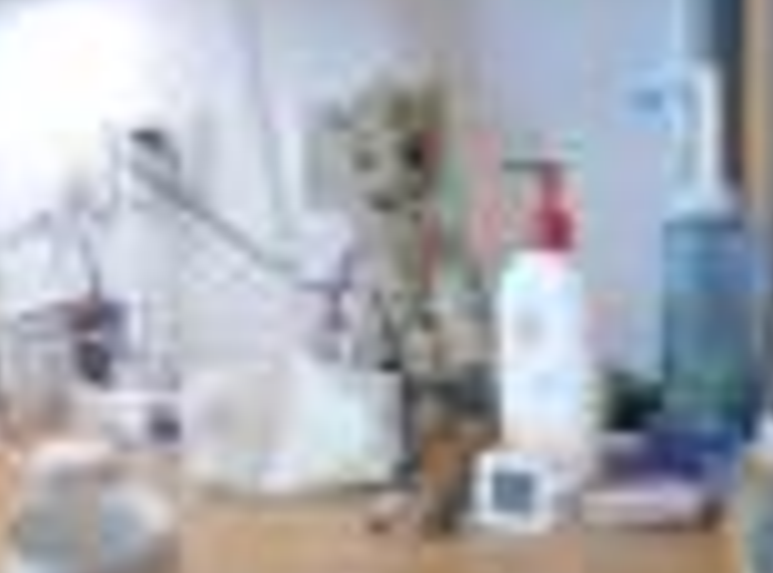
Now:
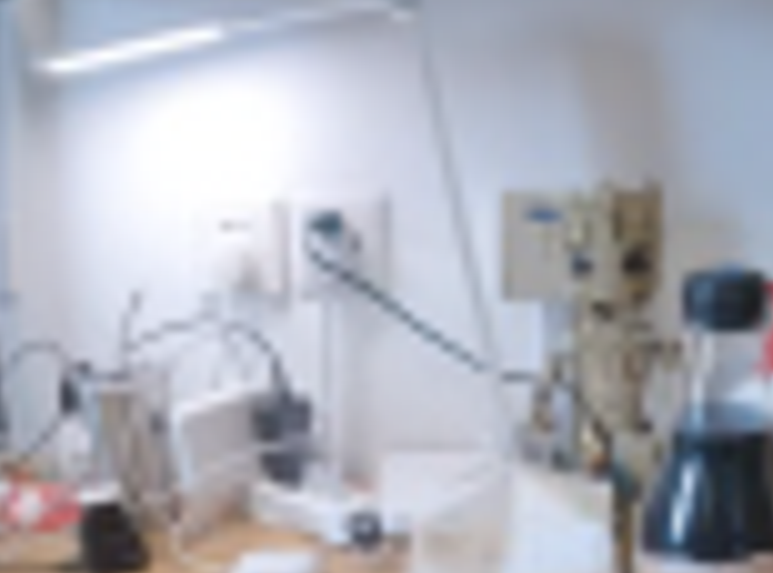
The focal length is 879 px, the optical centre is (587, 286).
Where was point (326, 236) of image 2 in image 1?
[146, 147]
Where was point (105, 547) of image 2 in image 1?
out of view
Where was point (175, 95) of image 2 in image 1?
[23, 18]
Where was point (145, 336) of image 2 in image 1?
out of view
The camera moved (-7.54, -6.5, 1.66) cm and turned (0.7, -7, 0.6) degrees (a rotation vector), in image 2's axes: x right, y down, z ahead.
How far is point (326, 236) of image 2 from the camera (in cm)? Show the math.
In image 1: (146, 147)
Lens distortion: too large to triangulate
Estimated depth ≈ 72.2 cm
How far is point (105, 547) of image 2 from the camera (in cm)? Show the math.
In image 1: out of view, so can't triangulate
Estimated depth ≈ 53.7 cm
